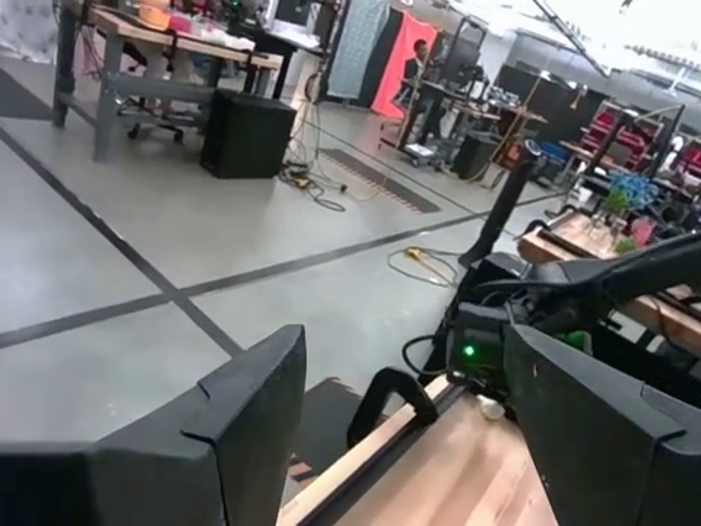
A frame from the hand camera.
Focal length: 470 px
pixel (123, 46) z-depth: 9.4 ft
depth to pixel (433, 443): 1.9 ft
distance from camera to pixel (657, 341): 4.8 ft
